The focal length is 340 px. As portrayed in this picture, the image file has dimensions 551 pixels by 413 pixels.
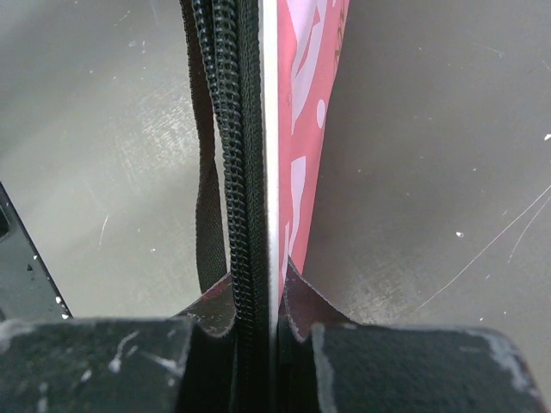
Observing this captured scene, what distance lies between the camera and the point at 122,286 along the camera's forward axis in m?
0.29

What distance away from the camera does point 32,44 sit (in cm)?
29.7

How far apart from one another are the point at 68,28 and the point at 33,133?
0.10m

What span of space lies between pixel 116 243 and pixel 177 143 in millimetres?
102

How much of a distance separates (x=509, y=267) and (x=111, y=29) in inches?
14.38

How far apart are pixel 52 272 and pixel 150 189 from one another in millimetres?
122

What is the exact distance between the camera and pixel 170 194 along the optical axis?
28.0 centimetres

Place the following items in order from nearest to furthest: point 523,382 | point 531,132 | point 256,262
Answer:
1. point 523,382
2. point 256,262
3. point 531,132

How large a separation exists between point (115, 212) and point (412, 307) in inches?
9.96

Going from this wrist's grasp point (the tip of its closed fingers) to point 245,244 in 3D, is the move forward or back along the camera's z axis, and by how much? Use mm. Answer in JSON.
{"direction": "back", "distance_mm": 68}

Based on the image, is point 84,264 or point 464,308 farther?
point 84,264

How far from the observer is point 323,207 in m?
0.26

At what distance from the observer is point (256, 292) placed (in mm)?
83

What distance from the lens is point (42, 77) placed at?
29.7 cm

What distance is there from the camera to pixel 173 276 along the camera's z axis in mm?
282

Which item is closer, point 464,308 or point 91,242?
point 464,308

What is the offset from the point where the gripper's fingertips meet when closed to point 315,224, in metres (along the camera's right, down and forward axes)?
(0.034, -0.009, 0.111)

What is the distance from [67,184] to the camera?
0.30 metres

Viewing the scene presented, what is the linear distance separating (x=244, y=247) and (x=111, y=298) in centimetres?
26.0

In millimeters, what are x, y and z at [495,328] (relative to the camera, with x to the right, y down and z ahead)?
(159, 86, 241)

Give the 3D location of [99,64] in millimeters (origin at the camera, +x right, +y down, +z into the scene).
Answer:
(-151, -124, 287)

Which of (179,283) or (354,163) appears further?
(179,283)

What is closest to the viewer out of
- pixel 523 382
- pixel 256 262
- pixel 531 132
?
pixel 523 382

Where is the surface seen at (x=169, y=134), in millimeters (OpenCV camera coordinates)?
(-88, -62, 278)

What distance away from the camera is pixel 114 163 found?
0.944 ft

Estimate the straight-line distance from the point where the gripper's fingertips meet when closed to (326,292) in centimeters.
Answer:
12.7

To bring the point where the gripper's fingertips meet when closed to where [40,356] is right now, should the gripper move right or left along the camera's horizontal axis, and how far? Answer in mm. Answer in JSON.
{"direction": "left", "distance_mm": 18}
